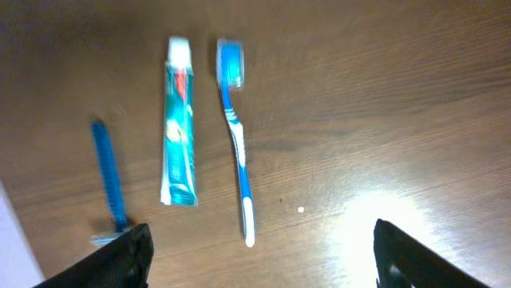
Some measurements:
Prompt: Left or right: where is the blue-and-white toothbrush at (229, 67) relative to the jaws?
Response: Looks like left.

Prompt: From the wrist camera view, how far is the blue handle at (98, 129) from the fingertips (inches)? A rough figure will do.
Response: roughly 8 inches

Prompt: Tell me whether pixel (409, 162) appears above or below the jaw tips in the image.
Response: Pixel (409, 162) appears above the jaw tips in the image.

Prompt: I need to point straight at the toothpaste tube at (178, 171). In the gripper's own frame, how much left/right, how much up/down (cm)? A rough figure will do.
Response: It's 7 centimetres left and 5 centimetres down in the gripper's frame.

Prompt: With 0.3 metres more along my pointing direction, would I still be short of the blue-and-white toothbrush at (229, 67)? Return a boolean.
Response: False

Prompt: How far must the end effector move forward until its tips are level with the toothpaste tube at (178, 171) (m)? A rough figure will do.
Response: Around 0.13 metres to go.

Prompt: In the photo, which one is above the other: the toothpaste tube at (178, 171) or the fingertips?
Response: The toothpaste tube at (178, 171) appears above the fingertips in the photo.

